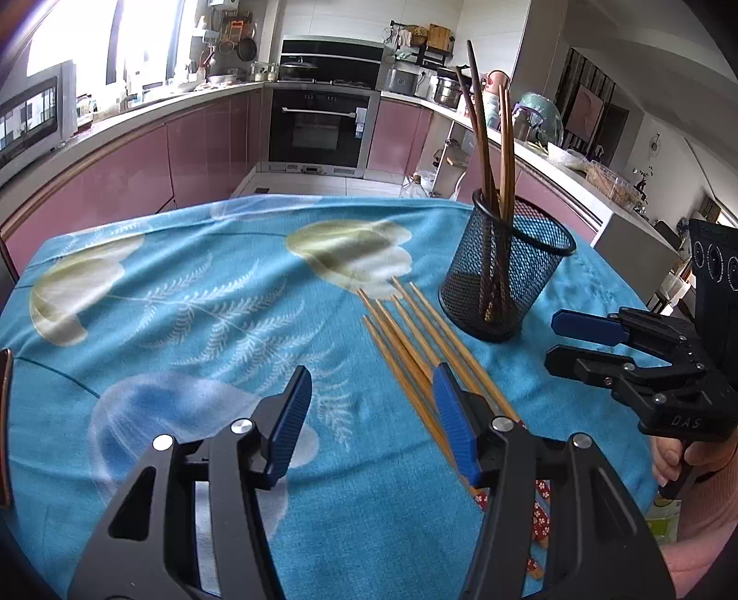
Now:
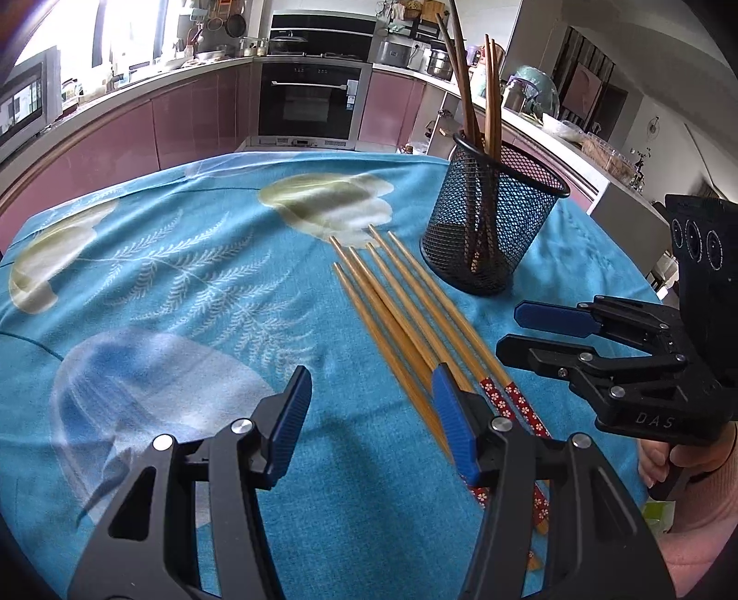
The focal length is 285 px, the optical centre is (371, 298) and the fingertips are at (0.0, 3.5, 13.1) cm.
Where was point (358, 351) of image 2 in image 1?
[388, 397]
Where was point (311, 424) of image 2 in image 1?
[351, 462]
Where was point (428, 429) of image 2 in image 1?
[448, 462]
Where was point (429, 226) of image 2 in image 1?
[448, 277]
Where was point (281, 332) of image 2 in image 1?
[320, 381]
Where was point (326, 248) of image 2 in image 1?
[355, 299]
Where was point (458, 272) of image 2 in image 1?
[473, 321]
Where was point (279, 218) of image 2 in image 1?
[308, 268]
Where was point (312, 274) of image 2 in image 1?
[343, 326]
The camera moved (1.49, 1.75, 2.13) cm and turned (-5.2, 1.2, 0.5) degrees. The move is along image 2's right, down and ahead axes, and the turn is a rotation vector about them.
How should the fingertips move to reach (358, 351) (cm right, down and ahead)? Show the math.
In image 1: (388, 397)
Lens distortion: too large to triangulate
Depth by eye ≈ 15.4 cm
Right of the camera = (x - centre x) · depth / focal length = (358 - 371) · 15.4 / 285 = -0.7 cm
Down from the camera = (y - centre y) · depth / focal length = (351 - 298) · 15.4 / 285 = 2.9 cm
Offset = (right, down, depth) - fingertips = (-0.7, 2.9, 15.4) - (0.0, 3.5, 13.1) = (-0.7, -0.6, 2.3) cm
Would the fingertips close on that exact spot? no
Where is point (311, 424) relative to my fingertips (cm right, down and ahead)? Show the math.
In image 1: (351, 462)
Lens distortion: too large to triangulate
Depth by eye ≈ 12.2 cm
Right of the camera ≈ -2.8 cm
Down from the camera ≈ 5.9 cm
Offset = (right, down, depth) - fingertips = (-2.8, 5.9, 12.2) - (0.0, 3.5, 13.1) = (-2.8, 2.4, -0.9) cm
Would the fingertips close on that exact spot? no
